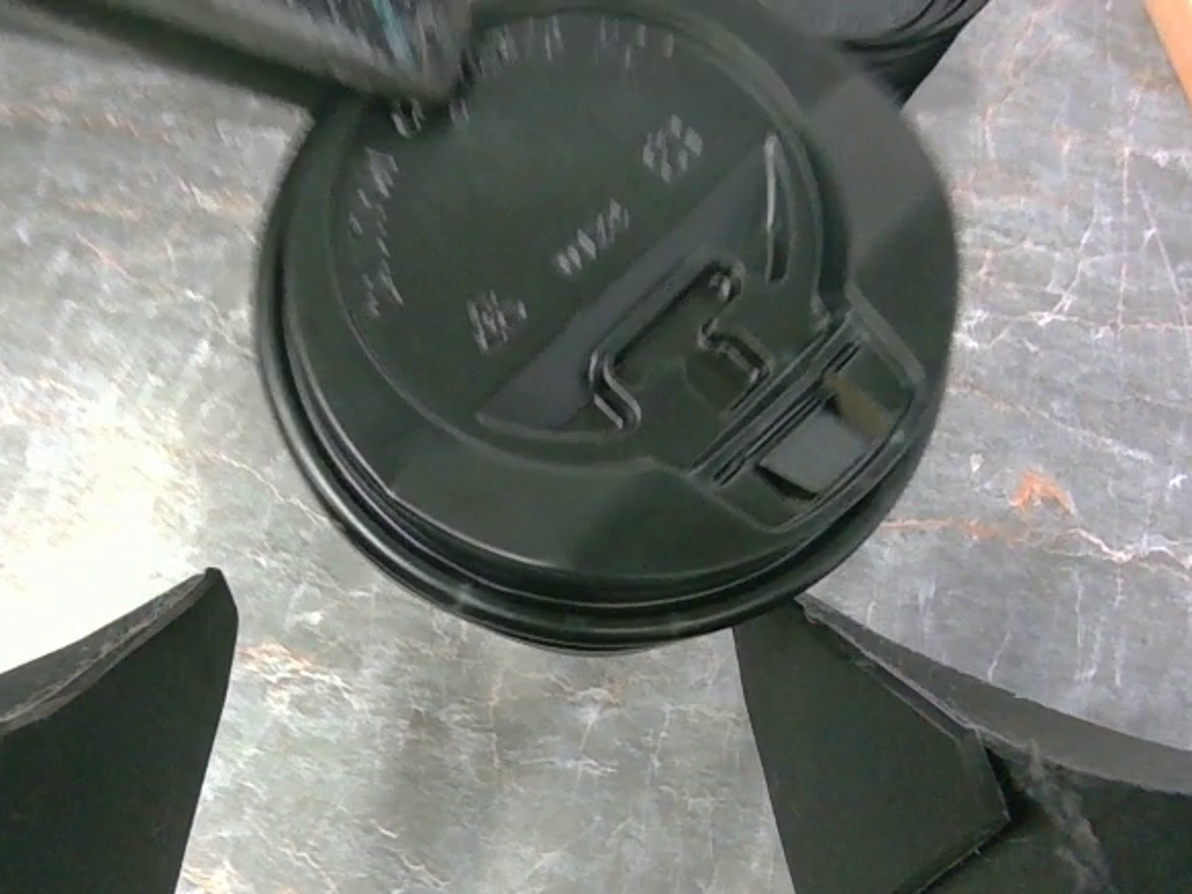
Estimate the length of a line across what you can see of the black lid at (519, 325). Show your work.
True size ≈ 8.2 cm
Opposite edges: (258, 325), (952, 325)
Size in pixels = 952 - 258 = 694 px
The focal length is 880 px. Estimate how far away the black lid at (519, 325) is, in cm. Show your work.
Depth = focal length × true size / size in pixels = 880 × 8.2 / 694 = 10.4 cm
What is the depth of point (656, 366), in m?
0.10
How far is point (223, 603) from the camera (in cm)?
14.6
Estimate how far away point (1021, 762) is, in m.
0.07
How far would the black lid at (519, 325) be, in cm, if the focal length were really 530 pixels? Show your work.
Depth = focal length × true size / size in pixels = 530 × 8.2 / 694 = 6.3 cm
